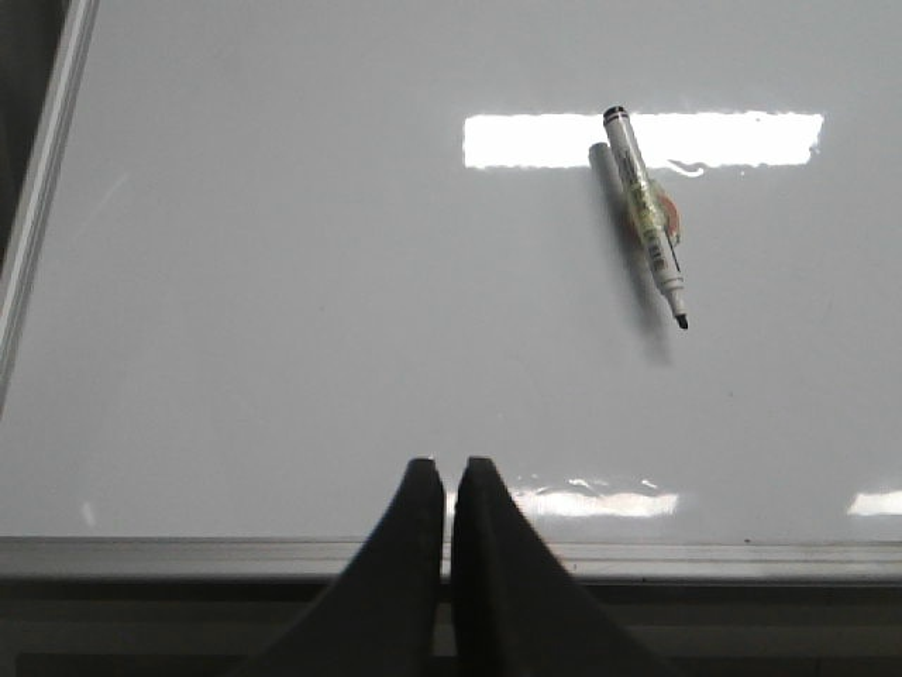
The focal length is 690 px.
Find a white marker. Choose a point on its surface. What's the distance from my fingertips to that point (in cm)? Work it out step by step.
Where the fingertips would meet: pixel (449, 507), depth ≈ 11.6 cm
White marker: pixel (646, 212), depth ≈ 38.5 cm
Ahead = object depth − fingertip depth = 38.5 − 11.6 = 26.9 cm
Right of the fingertips ≈ 10.8 cm
Down from the fingertips ≈ -8.7 cm
Total distance = √(ahead² + right² + down²) = √(26.9² + 10.8² + (-8.7)²) = 30.3 cm
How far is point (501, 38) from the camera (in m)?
0.46
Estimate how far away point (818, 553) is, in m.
0.35
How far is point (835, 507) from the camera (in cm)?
36.3
